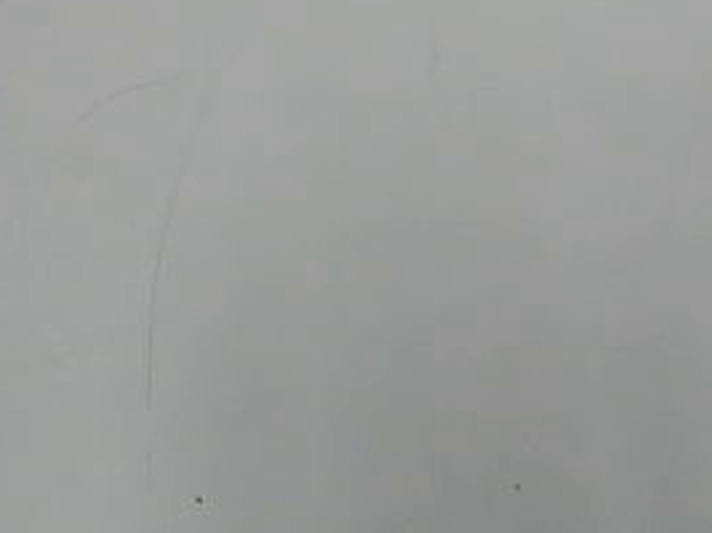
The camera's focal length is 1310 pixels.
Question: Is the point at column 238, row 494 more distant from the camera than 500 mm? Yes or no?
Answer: No.

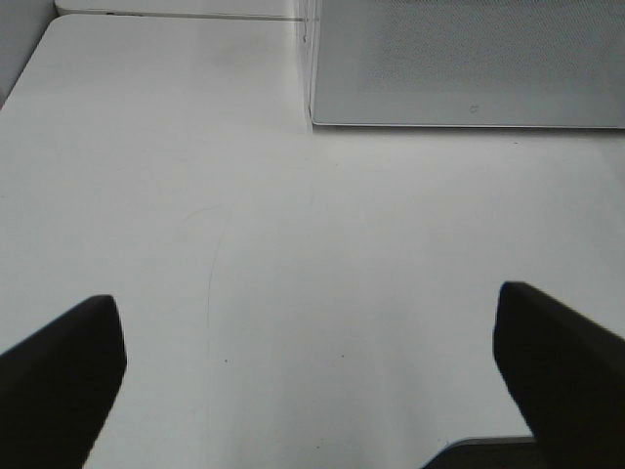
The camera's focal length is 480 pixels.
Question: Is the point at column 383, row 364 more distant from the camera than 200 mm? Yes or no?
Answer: Yes.

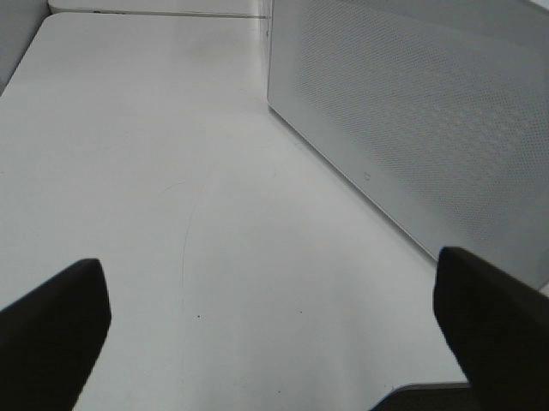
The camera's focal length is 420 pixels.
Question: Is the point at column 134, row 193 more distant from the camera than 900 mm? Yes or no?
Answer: No.

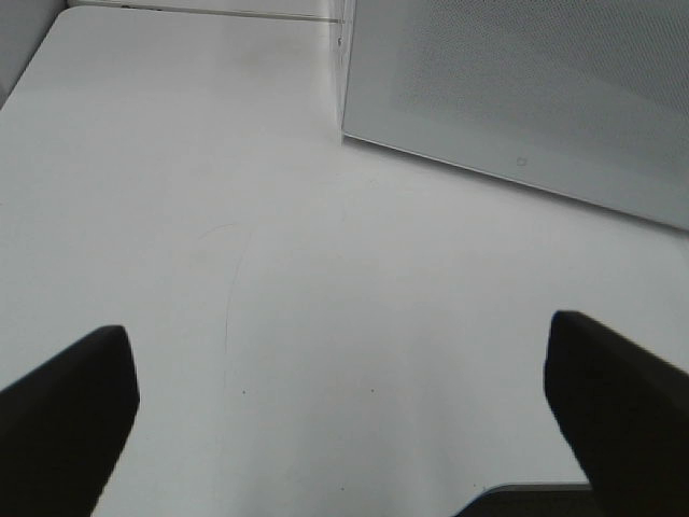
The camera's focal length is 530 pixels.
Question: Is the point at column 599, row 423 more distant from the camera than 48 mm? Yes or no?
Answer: Yes.

